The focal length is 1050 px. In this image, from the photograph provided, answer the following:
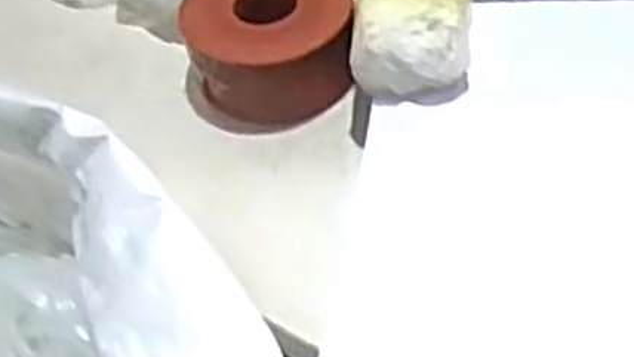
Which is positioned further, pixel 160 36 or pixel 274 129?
pixel 160 36

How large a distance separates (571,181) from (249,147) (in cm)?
19.1

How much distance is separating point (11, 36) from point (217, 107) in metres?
0.163

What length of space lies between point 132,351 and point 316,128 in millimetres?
206

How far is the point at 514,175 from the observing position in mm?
539

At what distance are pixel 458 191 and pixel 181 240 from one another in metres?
0.141

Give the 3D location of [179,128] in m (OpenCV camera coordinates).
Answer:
(-0.077, -0.028, 0.636)

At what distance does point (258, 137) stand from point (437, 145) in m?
0.117

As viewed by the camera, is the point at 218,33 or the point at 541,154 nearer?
the point at 541,154

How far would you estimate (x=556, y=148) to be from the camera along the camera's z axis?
0.546 metres

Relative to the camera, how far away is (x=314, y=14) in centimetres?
62.2

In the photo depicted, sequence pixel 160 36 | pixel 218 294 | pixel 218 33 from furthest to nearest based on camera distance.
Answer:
1. pixel 160 36
2. pixel 218 33
3. pixel 218 294

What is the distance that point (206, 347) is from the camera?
0.465 metres

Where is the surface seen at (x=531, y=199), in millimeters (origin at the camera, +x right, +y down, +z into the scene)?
(108, 10, 527)

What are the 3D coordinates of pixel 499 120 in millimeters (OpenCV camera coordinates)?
(98, -32, 566)

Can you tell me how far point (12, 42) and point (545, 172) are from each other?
0.364m

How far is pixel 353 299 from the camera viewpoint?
0.504 meters

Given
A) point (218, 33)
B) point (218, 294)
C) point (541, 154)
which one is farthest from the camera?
point (218, 33)

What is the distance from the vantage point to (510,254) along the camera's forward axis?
0.509 meters

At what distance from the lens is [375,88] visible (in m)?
0.583

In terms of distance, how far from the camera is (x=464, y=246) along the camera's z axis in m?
0.515

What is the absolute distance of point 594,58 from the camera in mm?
587

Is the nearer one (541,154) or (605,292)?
(605,292)
